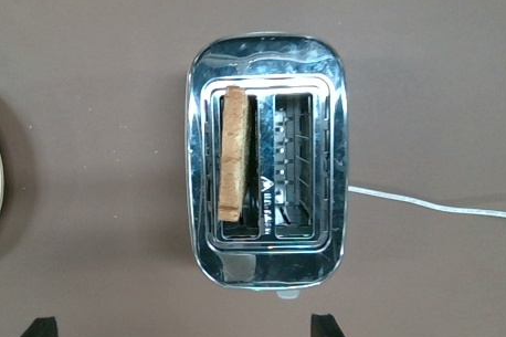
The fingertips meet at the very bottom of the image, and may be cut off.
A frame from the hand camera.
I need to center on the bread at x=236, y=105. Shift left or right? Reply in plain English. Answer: To bring the tool in line with the bread at x=236, y=105, nudge it right.
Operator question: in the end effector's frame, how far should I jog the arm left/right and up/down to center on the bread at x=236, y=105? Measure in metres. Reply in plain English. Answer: Aligning the claw with the bread at x=236, y=105 in the gripper frame takes 0.033m right and 0.089m up.
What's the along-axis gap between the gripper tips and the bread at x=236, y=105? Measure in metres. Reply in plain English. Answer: The approach depth from the fingertips to the bread at x=236, y=105 is about 0.224m.
